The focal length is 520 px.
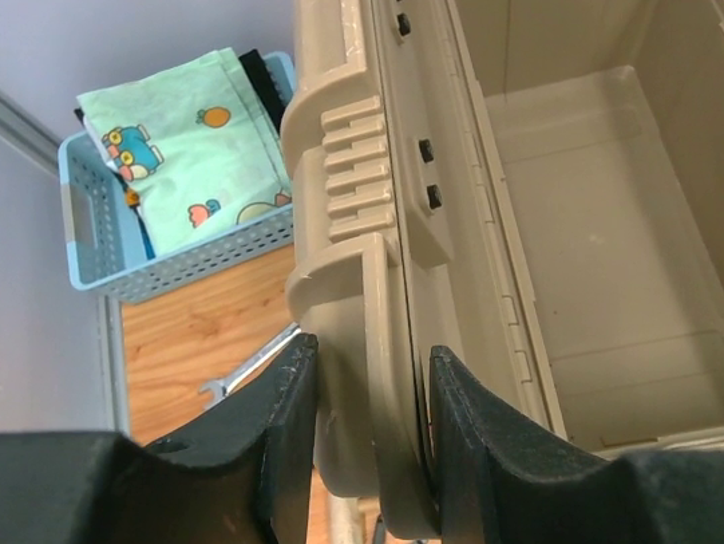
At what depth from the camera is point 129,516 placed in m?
0.043

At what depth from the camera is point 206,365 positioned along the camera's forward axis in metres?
0.579

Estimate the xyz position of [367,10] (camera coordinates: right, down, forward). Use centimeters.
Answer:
(0.2, -9.3, 18.8)

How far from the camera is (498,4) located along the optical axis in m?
0.507

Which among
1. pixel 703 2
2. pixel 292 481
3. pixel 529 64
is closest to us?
pixel 292 481

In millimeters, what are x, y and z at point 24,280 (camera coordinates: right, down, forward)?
(-369, 10, 579)

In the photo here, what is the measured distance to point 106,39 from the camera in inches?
22.92

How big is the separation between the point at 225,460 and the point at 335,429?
8.5 centimetres

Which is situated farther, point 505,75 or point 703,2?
point 505,75

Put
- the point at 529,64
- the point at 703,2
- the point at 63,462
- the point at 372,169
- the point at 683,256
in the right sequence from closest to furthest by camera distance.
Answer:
the point at 63,462 < the point at 372,169 < the point at 703,2 < the point at 683,256 < the point at 529,64

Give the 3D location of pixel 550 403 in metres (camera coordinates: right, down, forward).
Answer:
(0.120, 0.084, 0.327)

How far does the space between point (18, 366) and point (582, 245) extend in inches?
23.16

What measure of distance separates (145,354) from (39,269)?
15.7 centimetres

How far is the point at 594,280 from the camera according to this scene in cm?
52.0

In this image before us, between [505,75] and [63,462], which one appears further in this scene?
[505,75]

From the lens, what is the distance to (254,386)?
4.14 inches

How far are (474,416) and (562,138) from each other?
0.567m

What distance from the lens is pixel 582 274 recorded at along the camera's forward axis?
0.525m

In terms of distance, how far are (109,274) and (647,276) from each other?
1.905 ft

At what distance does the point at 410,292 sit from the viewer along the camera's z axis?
14.9 centimetres

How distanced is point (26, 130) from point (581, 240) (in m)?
0.656

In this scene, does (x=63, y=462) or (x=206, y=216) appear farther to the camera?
(x=206, y=216)

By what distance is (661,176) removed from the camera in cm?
54.6
